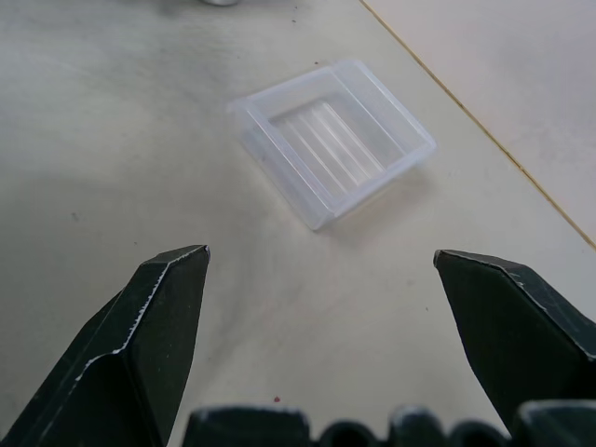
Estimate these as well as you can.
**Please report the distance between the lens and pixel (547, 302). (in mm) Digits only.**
66

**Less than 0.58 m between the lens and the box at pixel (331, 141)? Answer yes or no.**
yes

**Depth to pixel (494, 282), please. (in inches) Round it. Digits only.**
3

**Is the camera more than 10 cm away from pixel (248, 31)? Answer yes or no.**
yes

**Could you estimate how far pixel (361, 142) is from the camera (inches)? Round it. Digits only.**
11

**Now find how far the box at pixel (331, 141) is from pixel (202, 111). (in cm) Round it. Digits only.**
9

